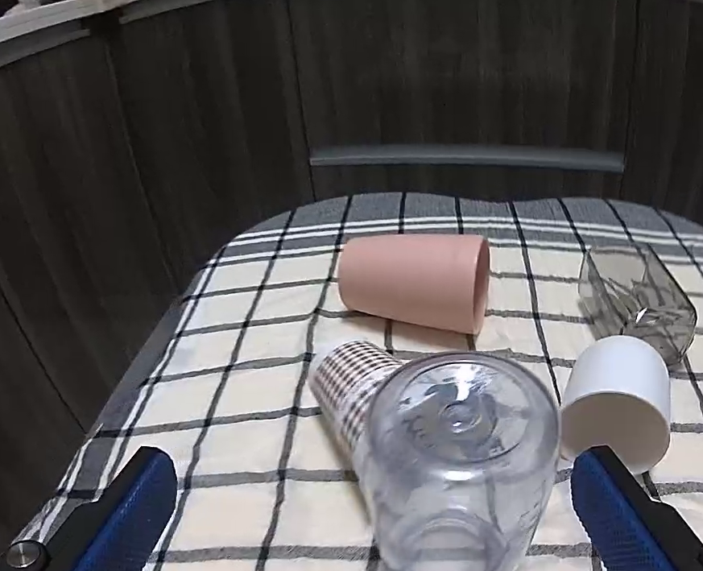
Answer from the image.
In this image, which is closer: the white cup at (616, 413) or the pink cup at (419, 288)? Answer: the white cup
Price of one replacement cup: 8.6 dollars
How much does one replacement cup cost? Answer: 8.6 dollars
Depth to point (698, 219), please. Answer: around 819 mm
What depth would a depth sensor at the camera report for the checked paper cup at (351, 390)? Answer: around 259 mm
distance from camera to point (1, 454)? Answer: around 599 mm
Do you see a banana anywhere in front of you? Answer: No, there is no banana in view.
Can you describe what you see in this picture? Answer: Several cups, including a pink one, a white one, a checked one and see-through ones, sit on a plaid cloth between two blue-padded gripper fingers.
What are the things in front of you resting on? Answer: A plaid cloth
